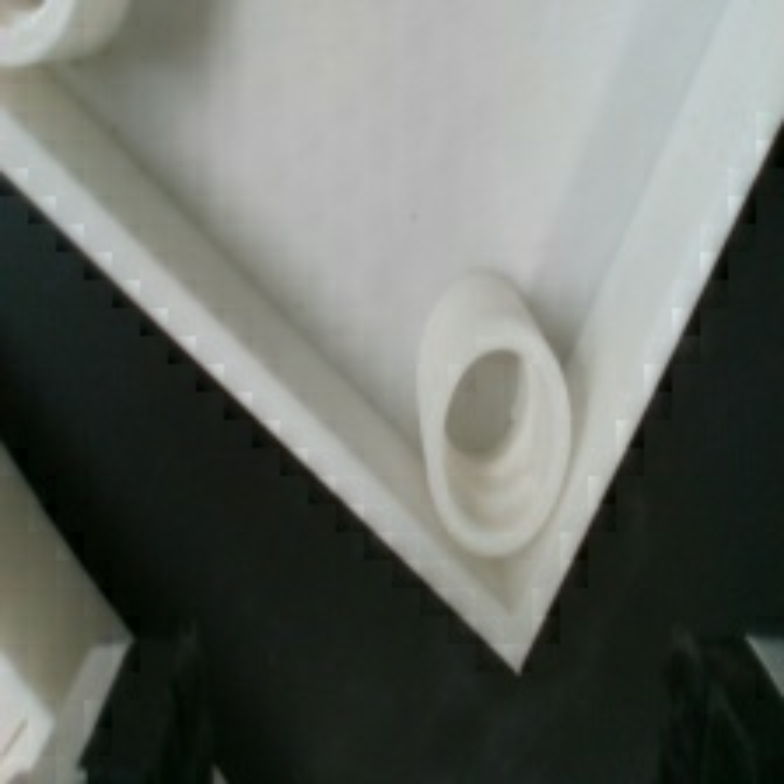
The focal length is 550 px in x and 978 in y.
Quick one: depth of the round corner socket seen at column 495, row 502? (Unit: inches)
5.3 in
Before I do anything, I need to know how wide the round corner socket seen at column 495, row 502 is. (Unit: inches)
1.3 in
